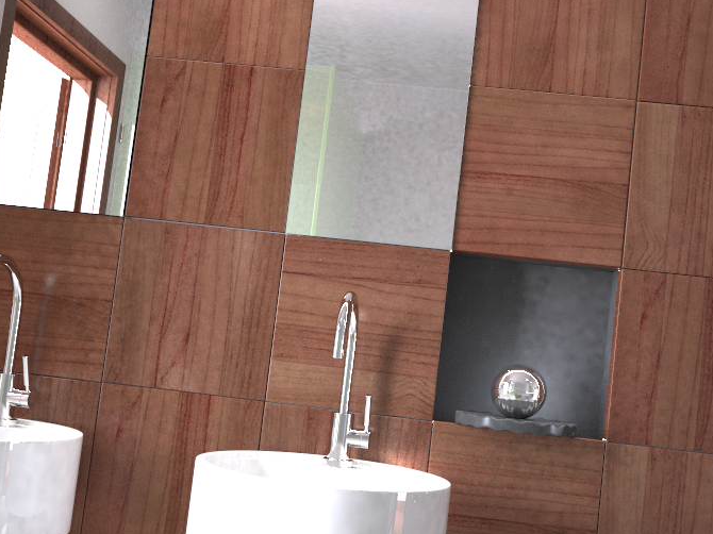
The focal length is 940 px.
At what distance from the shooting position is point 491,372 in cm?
184

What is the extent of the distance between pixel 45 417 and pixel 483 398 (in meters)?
0.84

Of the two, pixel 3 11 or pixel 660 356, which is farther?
pixel 3 11

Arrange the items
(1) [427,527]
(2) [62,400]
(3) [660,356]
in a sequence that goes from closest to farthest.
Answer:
(1) [427,527]
(3) [660,356]
(2) [62,400]

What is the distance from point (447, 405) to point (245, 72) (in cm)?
76

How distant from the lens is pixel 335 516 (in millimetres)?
1330

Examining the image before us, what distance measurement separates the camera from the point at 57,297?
184 centimetres

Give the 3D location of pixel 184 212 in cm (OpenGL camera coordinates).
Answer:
(-33, 10, -182)

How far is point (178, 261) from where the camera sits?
182 centimetres

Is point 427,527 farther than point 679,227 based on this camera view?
No

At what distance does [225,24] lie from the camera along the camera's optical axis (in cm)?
186

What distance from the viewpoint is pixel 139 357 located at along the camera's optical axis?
5.92 ft

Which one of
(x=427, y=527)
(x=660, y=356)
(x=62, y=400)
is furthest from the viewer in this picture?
(x=62, y=400)

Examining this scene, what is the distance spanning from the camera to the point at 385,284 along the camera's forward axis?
177cm

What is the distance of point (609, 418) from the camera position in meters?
1.70

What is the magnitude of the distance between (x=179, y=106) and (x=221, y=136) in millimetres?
104

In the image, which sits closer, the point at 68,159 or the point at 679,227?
the point at 679,227

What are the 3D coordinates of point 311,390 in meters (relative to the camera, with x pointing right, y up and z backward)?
(-0.08, -0.23, -1.76)

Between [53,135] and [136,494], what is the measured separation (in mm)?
709

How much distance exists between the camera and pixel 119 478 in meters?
1.78

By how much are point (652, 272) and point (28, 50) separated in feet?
4.20

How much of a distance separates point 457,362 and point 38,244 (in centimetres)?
84

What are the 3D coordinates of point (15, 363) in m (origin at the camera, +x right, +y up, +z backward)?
(-0.65, -0.18, -1.83)
